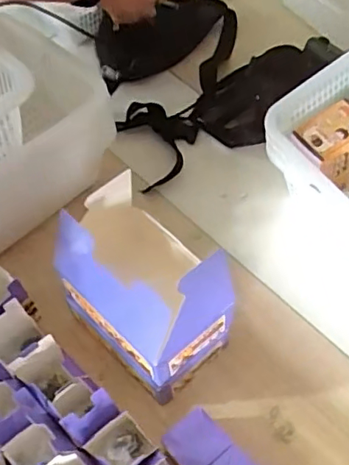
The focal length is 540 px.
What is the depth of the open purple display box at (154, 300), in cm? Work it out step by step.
Edge pixels: (64, 212), (205, 361)
Physical span: about 24.3 cm
Apparent span = sqrt((205 - 64)^2 + (361 - 212)^2) = 205 px
Depth = focal length * physical span / apparent span = 540 * 24.3 / 205 = 64.0 cm
